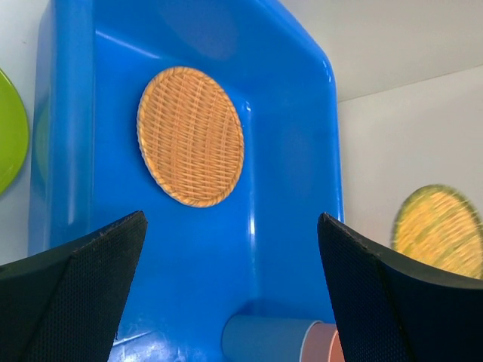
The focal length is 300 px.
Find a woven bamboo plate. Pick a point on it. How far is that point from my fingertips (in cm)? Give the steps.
Where the fingertips would meet: pixel (229, 216), depth ≈ 14.9 cm
Woven bamboo plate: pixel (190, 133), depth ≈ 38.3 cm
Forward = object depth - fingertip depth = 38.3 - 14.9 = 23.4 cm
Right of the fingertips ≈ -6.0 cm
Down from the fingertips ≈ -8.1 cm
Total distance = √(forward² + right² + down²) = √(23.4² + (-6.0)² + (-8.1)²) = 25.5 cm
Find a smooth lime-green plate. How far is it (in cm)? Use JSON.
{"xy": [13, 124], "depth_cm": 23.5}
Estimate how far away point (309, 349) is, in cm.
31.8
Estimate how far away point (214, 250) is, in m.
0.41
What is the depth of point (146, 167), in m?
0.34
